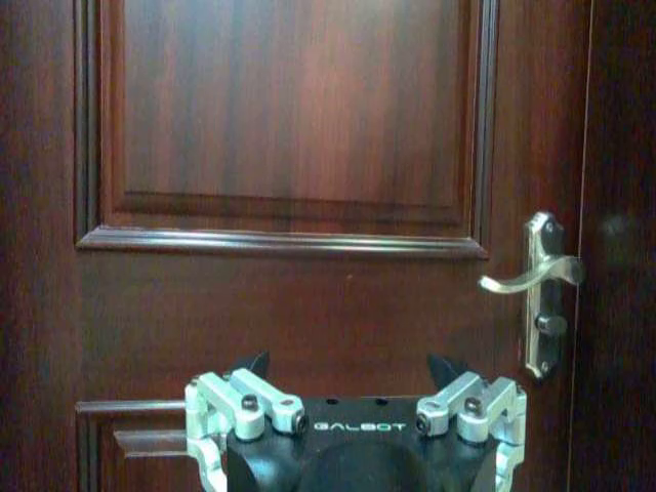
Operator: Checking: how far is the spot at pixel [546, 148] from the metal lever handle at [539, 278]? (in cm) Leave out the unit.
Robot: 12.9
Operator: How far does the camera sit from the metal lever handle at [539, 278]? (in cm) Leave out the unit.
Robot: 35.8
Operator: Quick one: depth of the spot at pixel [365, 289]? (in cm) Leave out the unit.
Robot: 38.8
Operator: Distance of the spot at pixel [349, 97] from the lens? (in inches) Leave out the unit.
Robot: 14.9
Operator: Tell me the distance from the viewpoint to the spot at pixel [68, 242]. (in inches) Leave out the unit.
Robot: 13.7
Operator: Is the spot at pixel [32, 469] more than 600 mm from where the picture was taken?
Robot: Nope
